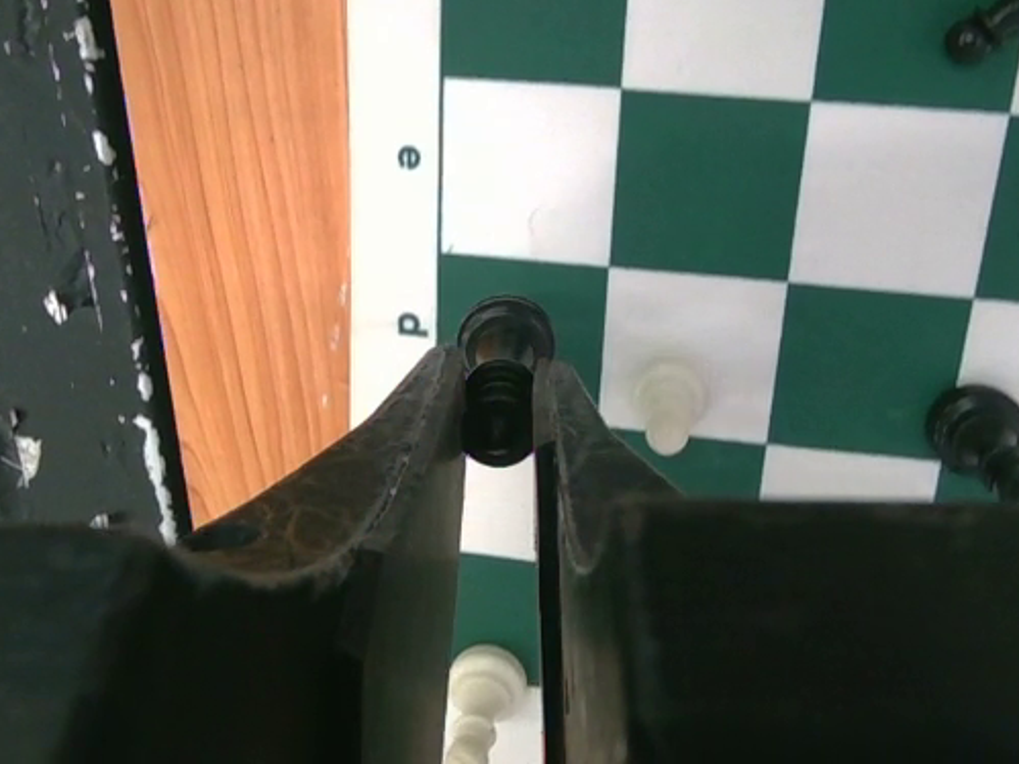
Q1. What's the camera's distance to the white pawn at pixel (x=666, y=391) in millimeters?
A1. 190 mm.

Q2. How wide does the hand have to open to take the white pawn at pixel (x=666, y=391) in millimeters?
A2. 15 mm.

